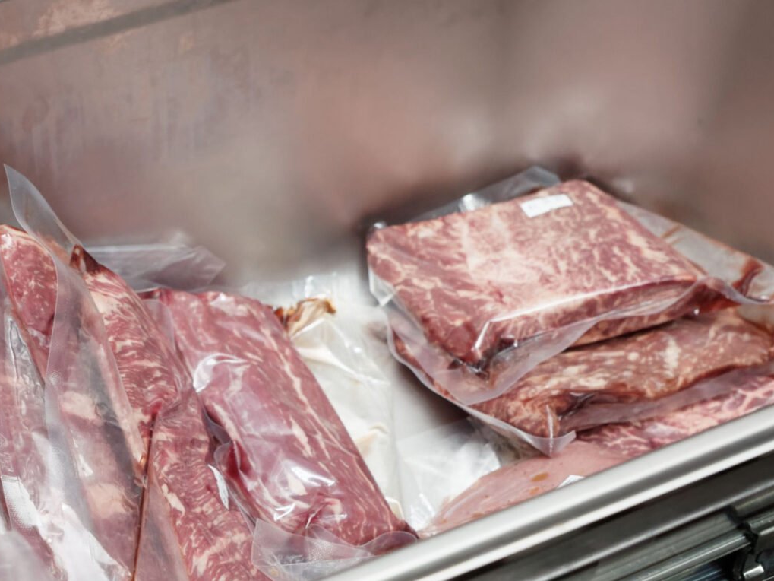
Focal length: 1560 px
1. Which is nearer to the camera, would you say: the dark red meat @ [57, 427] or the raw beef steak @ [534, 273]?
The dark red meat, I think.
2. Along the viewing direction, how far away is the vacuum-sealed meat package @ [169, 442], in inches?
31.9 in, roughly.
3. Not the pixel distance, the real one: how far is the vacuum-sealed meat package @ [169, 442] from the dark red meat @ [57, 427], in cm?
Roughly 6.5 cm.
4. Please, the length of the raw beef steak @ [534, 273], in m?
Around 0.208 m, longest side.
